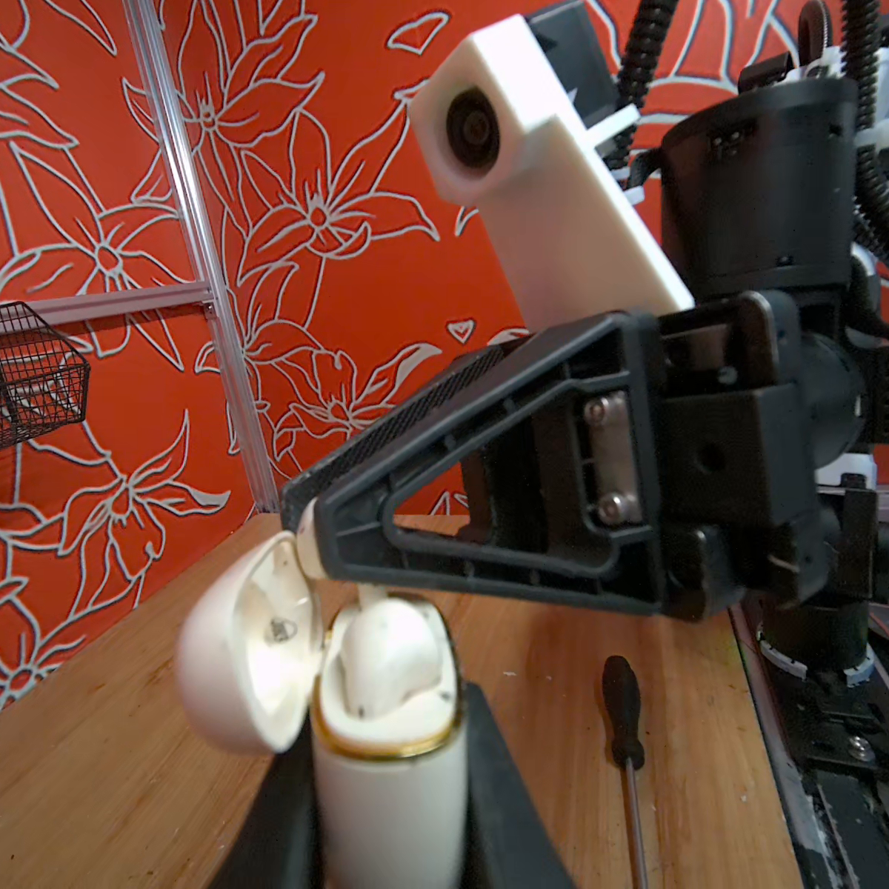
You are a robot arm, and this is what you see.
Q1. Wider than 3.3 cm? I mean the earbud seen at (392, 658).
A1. No.

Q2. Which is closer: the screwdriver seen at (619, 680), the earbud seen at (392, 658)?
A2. Looks like the earbud.

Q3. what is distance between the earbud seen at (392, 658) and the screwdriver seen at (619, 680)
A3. 39.6 cm or so.

